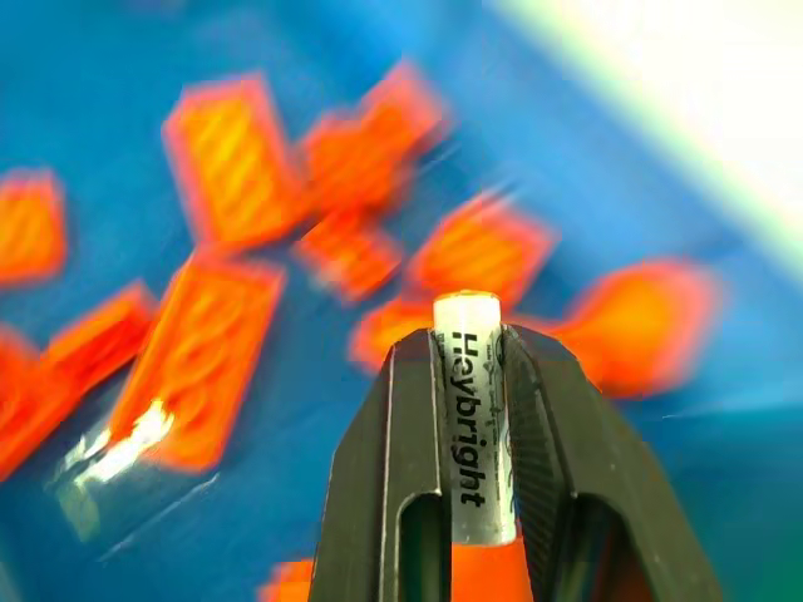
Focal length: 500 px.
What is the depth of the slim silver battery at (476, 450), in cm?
9.2
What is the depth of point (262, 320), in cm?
16.8
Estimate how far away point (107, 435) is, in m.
0.150
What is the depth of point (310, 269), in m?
0.177
